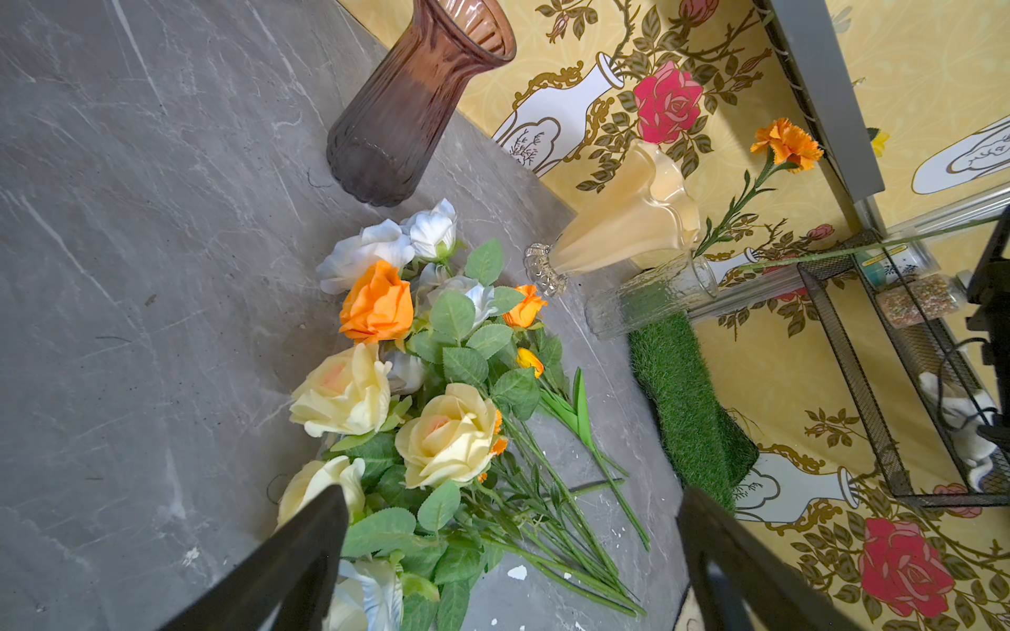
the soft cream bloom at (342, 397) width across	6.6 cm.
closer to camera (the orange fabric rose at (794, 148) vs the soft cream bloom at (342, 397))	The soft cream bloom.
